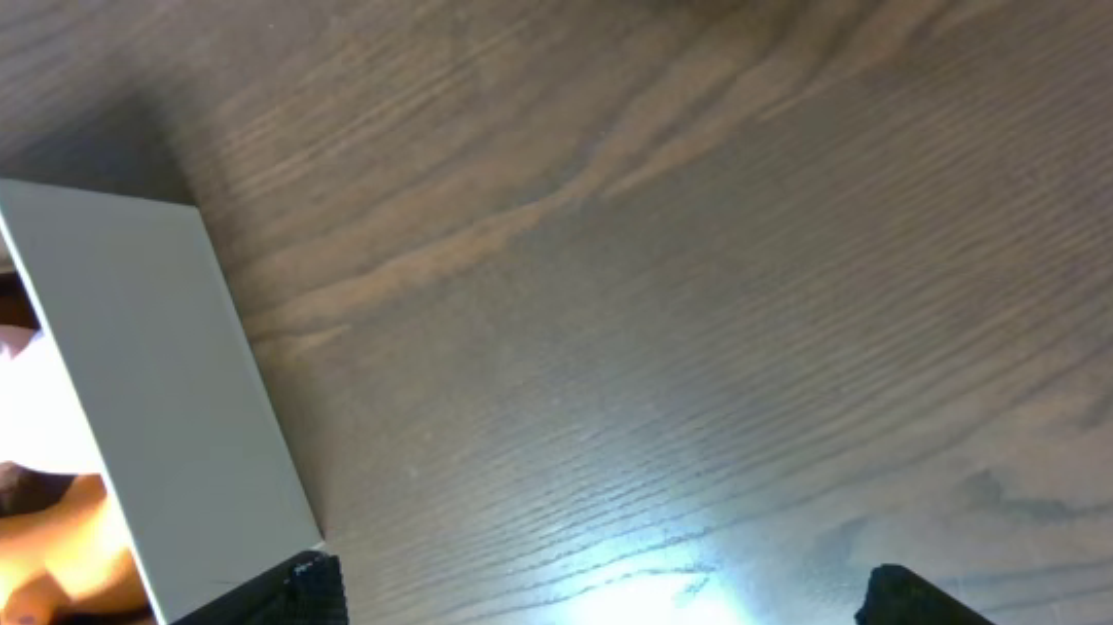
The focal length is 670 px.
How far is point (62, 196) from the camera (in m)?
0.263
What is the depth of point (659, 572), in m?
0.320
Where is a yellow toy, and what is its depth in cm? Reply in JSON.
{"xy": [40, 564], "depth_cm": 29.3}
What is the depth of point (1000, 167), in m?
0.276
